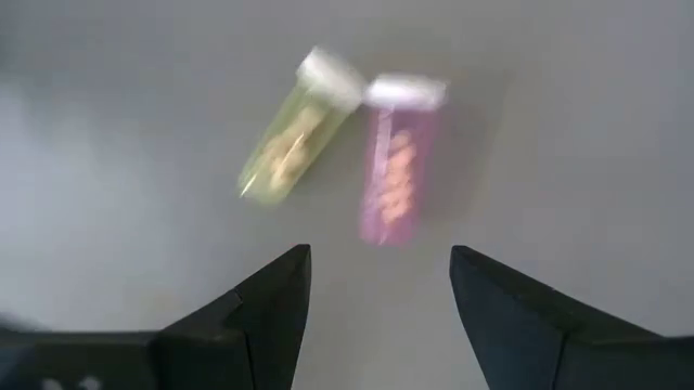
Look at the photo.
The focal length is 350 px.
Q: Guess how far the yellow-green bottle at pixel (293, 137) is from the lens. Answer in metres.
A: 0.15 m
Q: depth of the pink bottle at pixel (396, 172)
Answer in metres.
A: 0.16 m
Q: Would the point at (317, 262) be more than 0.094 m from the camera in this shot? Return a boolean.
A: true
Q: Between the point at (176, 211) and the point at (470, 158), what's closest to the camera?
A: the point at (470, 158)
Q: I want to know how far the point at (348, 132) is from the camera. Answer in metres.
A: 0.16 m
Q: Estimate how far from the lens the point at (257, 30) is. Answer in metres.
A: 0.16 m
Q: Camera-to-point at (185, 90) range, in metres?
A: 0.17 m
